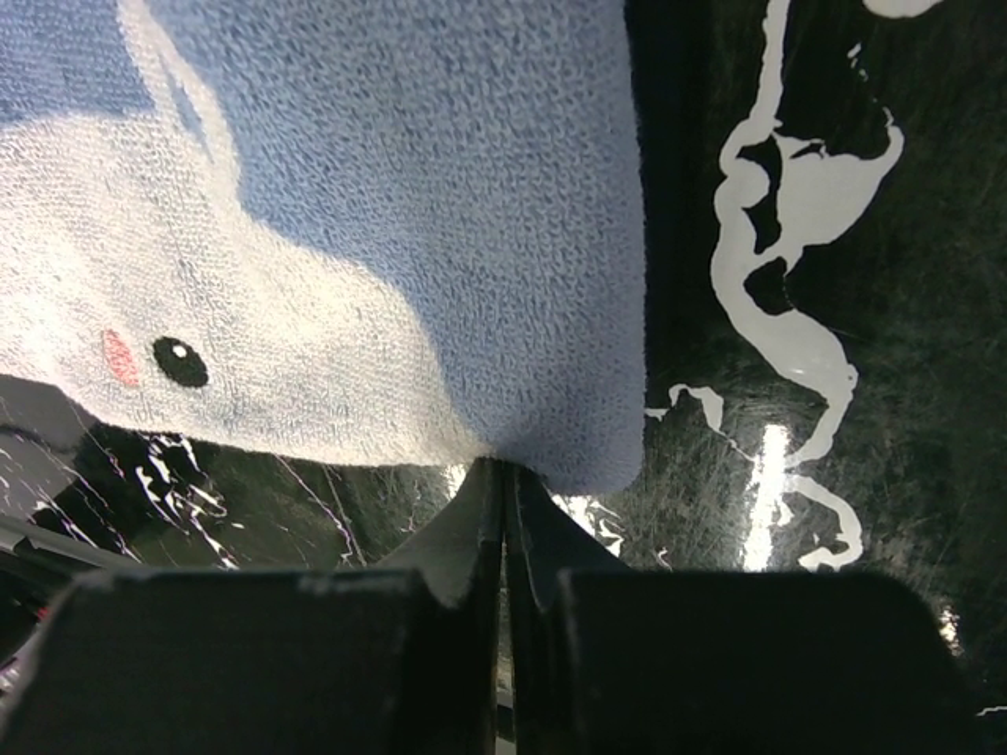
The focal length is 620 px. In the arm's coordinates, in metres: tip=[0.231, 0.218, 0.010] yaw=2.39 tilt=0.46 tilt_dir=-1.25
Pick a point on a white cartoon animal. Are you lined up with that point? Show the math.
White cartoon animal: pixel (173, 313)
Spot straight below the gripper: (506, 457)
Error right in the image ≈ -0.069 m
Error up in the image ≈ 0.037 m
Image right, in the arm's axes = (cos(yaw), sin(yaw)) = (cos(2.39), sin(2.39)) = (-0.731, 0.683)
Image up, in the arm's axes = (-sin(yaw), cos(yaw)) = (-0.683, -0.731)
Move = error right × image right + error up × image up = -0.069 × (-0.731, 0.683) + 0.037 × (-0.683, -0.731) = (0.025, -0.074) m
Target = tip + move = (0.231, 0.218) + (0.025, -0.074) = (0.256, 0.144) m
Distance to move = √(0.025² + (-0.074)²) = 0.078 m
Lined up (within 0.02 m)? 0.078 ≥ 0.02, so no
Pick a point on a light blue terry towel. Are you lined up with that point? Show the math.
Light blue terry towel: pixel (334, 232)
Spot straight below the gripper: (506, 457)
Error right in the image ≈ -0.021 m
Error up in the image ≈ 0.064 m
Image right, in the arm's axes = (cos(yaw), sin(yaw)) = (cos(2.39), sin(2.39)) = (-0.731, 0.683)
Image up, in the arm's axes = (-sin(yaw), cos(yaw)) = (-0.683, -0.731)
Move = error right × image right + error up × image up = -0.021 × (-0.731, 0.683) + 0.064 × (-0.683, -0.731) = (-0.028, -0.061) m
Target = tip + move = (0.231, 0.218) + (-0.028, -0.061) = (0.203, 0.157) m
Distance to move = √((-0.028)² + (-0.061)²) = 0.067 m
Lined up (within 0.02 m)? 0.067 ≥ 0.02, so no
